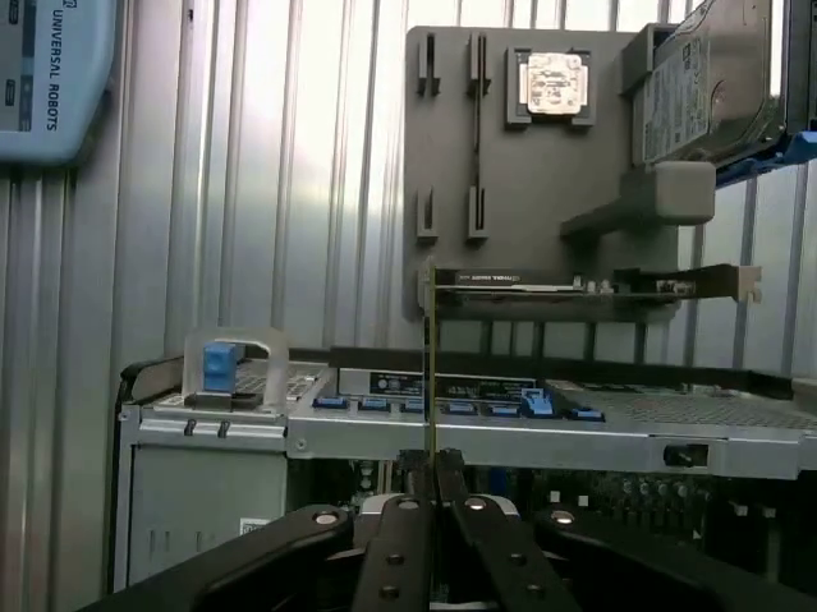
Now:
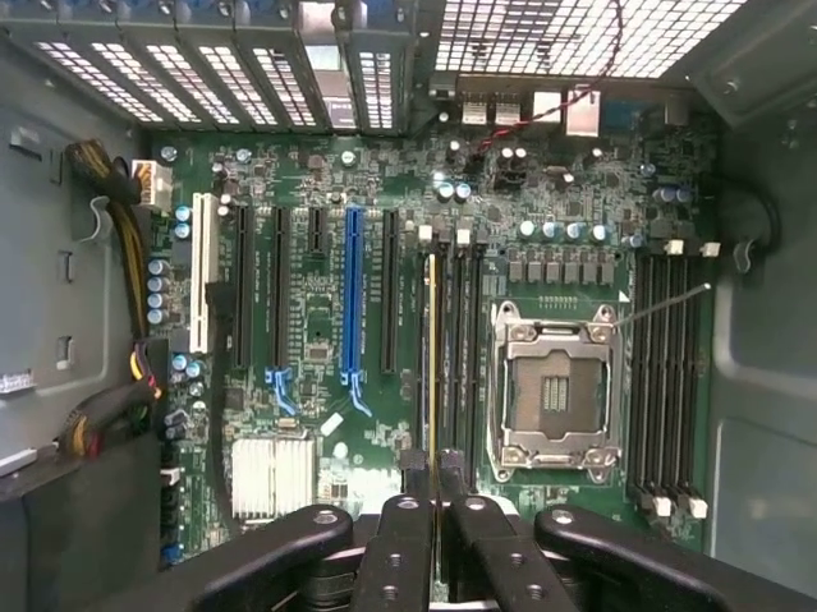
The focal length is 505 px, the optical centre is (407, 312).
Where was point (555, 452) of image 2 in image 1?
out of view
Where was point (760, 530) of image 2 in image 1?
out of view
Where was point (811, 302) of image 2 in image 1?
out of view
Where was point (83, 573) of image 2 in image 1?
out of view
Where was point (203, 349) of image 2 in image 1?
hidden
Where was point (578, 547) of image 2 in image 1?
on the gripper
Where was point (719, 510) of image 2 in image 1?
out of view
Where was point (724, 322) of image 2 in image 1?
[775, 557]
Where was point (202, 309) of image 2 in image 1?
hidden
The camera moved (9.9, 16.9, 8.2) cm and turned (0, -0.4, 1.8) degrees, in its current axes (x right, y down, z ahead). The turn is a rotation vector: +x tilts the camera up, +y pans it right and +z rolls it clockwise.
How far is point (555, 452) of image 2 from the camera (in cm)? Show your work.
Match in image 1: out of view, so can't triangulate
Depth by eye ≈ 28.5 cm
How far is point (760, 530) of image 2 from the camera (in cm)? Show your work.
Match in image 1: out of view, so can't triangulate
Depth by eye ≈ 25.3 cm
